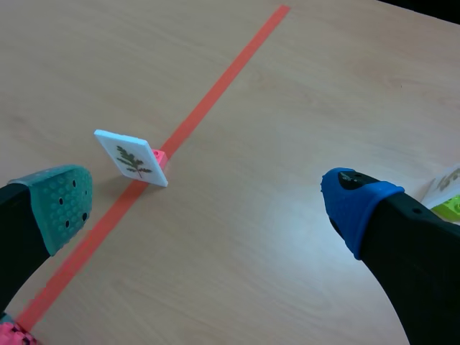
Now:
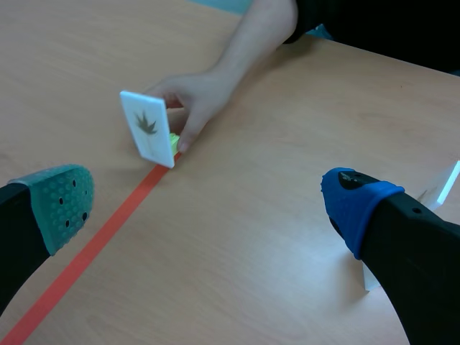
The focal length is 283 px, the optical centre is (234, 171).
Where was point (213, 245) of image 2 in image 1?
[234, 214]
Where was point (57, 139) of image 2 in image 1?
[72, 102]
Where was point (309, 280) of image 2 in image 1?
[331, 252]
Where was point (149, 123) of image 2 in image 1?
moved
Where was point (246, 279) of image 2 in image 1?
[268, 249]
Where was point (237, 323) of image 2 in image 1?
[258, 291]
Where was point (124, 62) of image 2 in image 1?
[138, 19]
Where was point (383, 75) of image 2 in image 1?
[418, 36]
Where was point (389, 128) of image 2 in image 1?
[421, 96]
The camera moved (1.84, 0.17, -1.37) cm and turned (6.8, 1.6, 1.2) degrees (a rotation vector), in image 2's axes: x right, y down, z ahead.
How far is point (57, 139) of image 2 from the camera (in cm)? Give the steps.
In image 1: (72, 102)
Lens distortion: small
Without the rotation = (72, 102) rotated by (-6.8, -1.6, -1.2) degrees = (64, 139)
Disparity in x = 64 - 57 = 7 px, too small to triangulate
Estimated depth ~ 43.1 cm
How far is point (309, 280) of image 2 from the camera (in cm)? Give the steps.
In image 1: (331, 252)
Lens distortion: small
Without the rotation = (331, 252) rotated by (-6.8, -1.6, -1.2) degrees = (328, 287)
Disparity in x = 328 - 309 = 19 px
Pixels from centre = 328 - 234 = 94 px
Depth = (focal length * move right - pixels from centre * move ahead) / disparity = (283 * 1.84 - 94 * (-1.37)) / 19 = (520.72 - (-128.78)) / 19 = 649.5 / 19 = 34.2 cm
